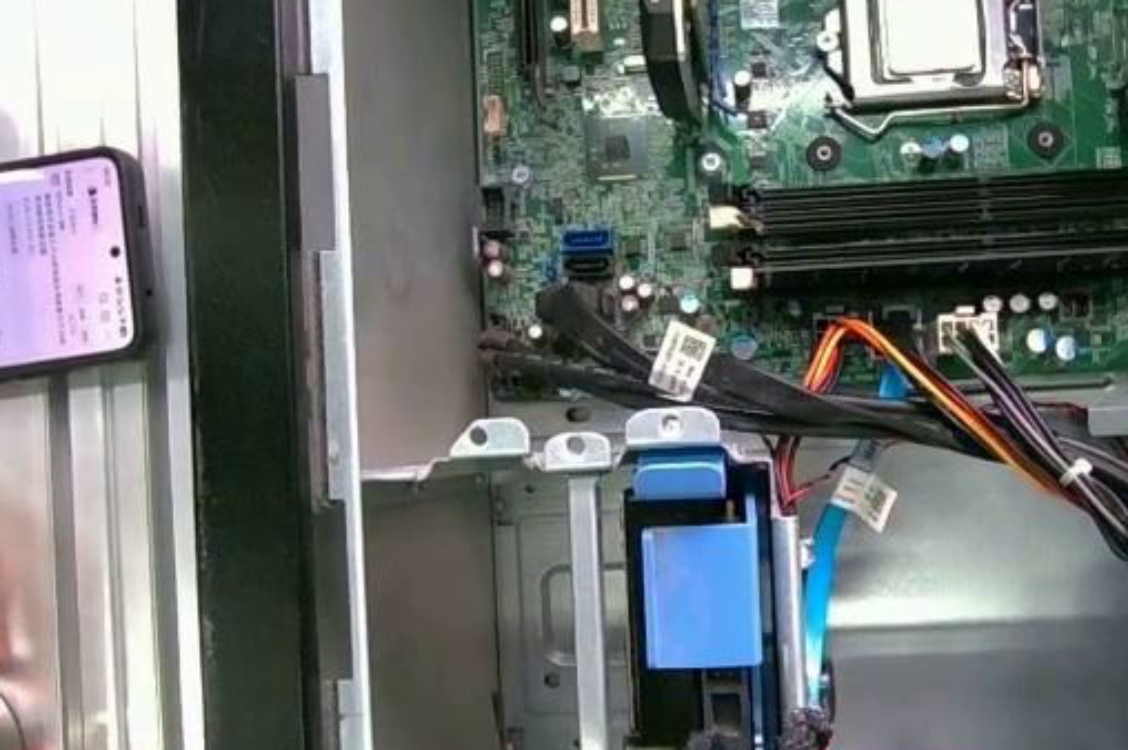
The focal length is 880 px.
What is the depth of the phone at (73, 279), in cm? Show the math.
Actual size ≈ 8.0 cm
Opposite edges: (73, 151), (73, 365)
Apparent size = 365 − 151 = 214 px
Distance = focal length × actual size ÷ apparent size = 880 × 8.0 ÷ 214 = 32.9 cm
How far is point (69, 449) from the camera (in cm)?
33.7
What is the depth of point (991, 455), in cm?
24.8
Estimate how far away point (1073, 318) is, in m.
0.292
